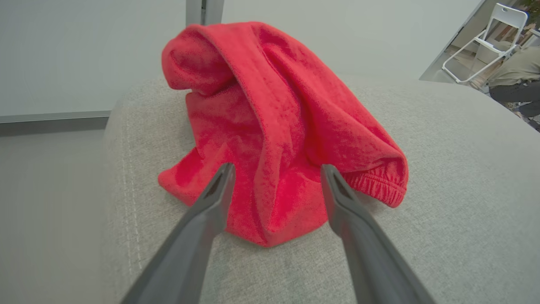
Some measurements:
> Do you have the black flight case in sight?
no
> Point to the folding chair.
[494, 33]
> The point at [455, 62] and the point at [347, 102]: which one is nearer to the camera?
the point at [347, 102]
